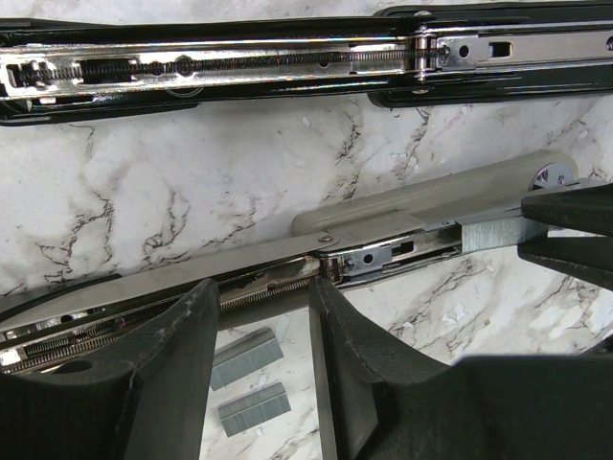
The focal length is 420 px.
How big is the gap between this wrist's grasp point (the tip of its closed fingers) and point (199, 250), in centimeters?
3.7

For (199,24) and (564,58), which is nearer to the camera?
(199,24)

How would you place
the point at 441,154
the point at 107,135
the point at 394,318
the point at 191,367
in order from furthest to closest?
the point at 394,318 > the point at 441,154 > the point at 107,135 > the point at 191,367

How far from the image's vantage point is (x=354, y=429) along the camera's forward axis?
69 mm

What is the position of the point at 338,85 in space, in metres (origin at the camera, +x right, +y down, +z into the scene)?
(0.011, -0.049, 0.143)

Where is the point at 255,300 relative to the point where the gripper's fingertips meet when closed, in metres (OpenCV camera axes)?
(-0.004, 0.006, 0.005)

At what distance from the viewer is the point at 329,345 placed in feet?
0.324

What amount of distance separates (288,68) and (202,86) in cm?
2.8

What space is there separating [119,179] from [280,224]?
0.066m

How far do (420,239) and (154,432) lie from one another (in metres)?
0.128

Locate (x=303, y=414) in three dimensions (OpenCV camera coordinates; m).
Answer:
(-0.002, 0.097, 0.216)

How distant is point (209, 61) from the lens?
0.124 m

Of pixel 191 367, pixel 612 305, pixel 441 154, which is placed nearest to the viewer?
pixel 191 367

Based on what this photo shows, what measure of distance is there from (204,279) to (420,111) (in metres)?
0.117

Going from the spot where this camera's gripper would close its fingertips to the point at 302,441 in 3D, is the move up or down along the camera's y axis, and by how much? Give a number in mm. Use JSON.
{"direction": "down", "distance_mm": 94}

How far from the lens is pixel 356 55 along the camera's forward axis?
0.138 meters

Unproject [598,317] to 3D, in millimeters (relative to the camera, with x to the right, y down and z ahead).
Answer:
(190, 57, 277)

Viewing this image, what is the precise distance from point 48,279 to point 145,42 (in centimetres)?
9.5

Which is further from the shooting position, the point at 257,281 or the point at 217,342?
the point at 217,342

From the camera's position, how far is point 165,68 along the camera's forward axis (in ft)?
0.395

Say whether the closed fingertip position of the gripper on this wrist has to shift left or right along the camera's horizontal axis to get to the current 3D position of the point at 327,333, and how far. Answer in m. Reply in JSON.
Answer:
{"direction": "right", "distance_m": 0.020}

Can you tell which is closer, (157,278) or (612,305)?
(157,278)

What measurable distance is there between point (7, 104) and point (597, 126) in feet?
0.853

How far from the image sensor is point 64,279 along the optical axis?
0.502ft

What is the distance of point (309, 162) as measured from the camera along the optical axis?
173 mm

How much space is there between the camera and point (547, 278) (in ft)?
0.811

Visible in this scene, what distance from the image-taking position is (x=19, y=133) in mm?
133
